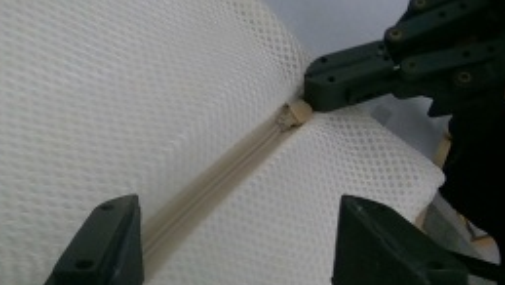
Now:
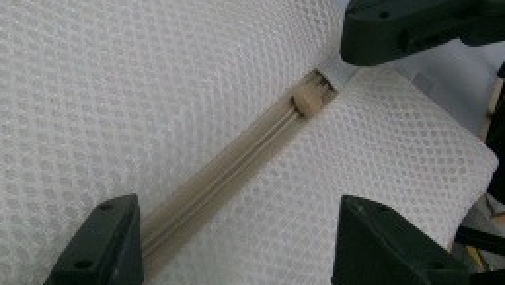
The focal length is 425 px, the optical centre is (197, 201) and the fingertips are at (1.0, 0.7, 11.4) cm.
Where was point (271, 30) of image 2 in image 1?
[251, 73]
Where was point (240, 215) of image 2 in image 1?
[228, 220]
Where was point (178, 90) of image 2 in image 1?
[179, 116]
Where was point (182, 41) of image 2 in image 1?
[181, 81]
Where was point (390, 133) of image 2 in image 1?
[348, 156]
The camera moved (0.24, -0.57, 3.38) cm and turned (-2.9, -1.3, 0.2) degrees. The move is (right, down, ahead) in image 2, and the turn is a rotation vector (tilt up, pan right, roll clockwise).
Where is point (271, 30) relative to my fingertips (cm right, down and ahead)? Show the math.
Match in image 1: (251, 73)
Lens distortion: small, but the shift is too small to rely on once the turn is undone
Estimated depth ≈ 17.4 cm
Right of the camera = (x - centre x) * depth / focal length = (271 - 197) * 17.4 / 425 = 3.0 cm
Down from the camera = (y - centre y) * depth / focal length = (30 - 201) * 17.4 / 425 = -7.0 cm
From the fingertips = (right, down, depth) - fingertips = (3.0, -7.0, 17.4) - (1.0, 0.7, 11.4) = (2.0, -7.7, 6.0) cm
Is that point where the fingertips would close? no
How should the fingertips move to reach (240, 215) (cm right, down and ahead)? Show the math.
Match in image 1: (228, 220)
Lens distortion: small
Corrected for the turn = (228, 220) rotated by (2.9, 1.3, -0.2) degrees = (238, 198)
Parallax in y = 198 - 215 = -17 px
Pixels from centre = 198 - 201 = -3 px
Depth = (focal length * move down - pixels from centre * move ahead) / parallax = (425 * (-0.57) - (-3) * 3.38) / (-17) = (-242.25 - (-10.14)) / (-17) = -232.11 / (-17) = 13.7 cm
Right of the camera = (x - centre x) * depth / focal length = (240 - 197) * 13.7 / 425 = 1.4 cm
Down from the camera = (y - centre y) * depth / focal length = (215 - 201) * 13.7 / 425 = 0.5 cm
From the fingertips = (right, down, depth) - fingertips = (1.4, 0.5, 13.7) - (1.0, 0.7, 11.4) = (0.4, -0.2, 2.3) cm
Is that point where the fingertips would close? no
